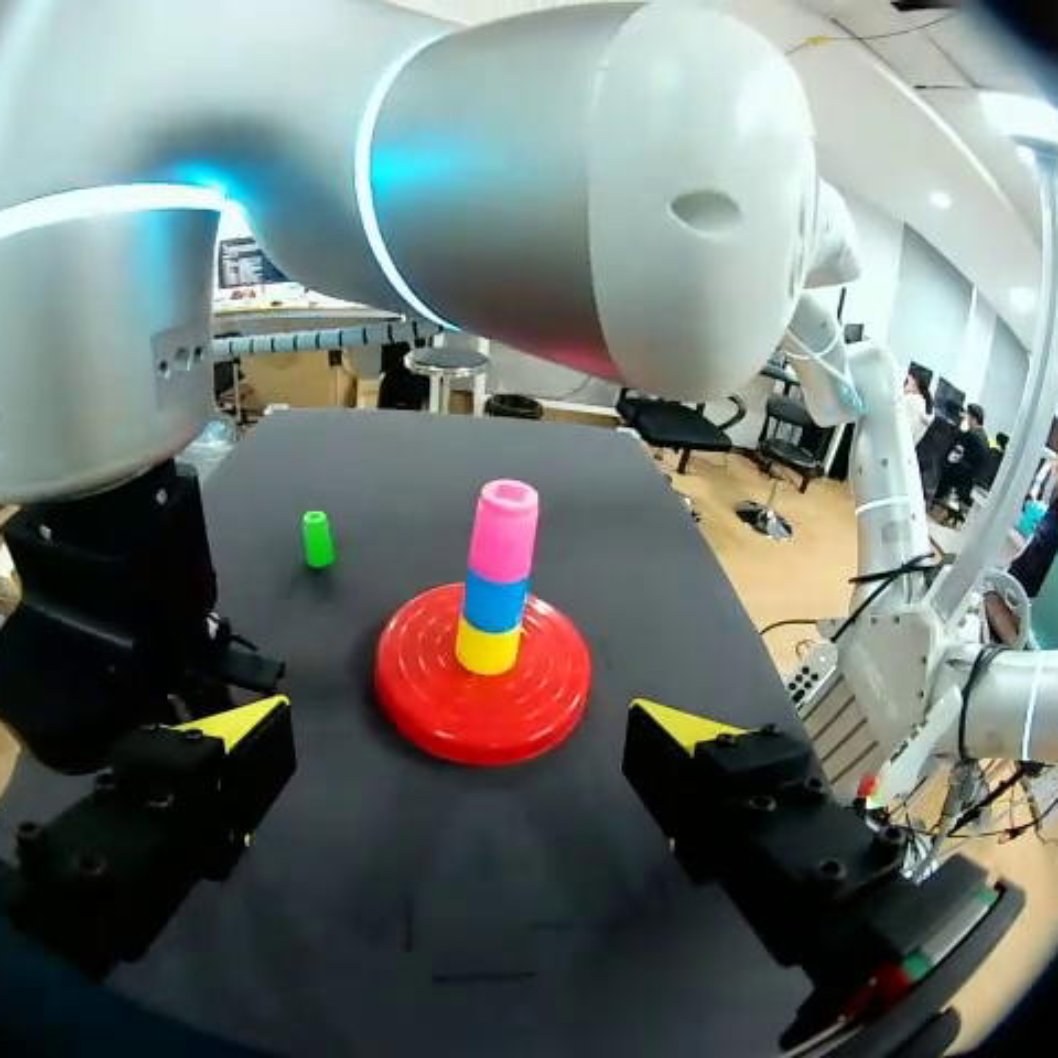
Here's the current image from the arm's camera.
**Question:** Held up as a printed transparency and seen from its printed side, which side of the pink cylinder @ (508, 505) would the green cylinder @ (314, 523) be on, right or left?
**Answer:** left

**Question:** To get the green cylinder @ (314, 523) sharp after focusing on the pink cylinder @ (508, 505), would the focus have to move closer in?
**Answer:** no

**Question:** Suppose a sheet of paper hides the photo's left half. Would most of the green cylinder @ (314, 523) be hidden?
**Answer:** yes

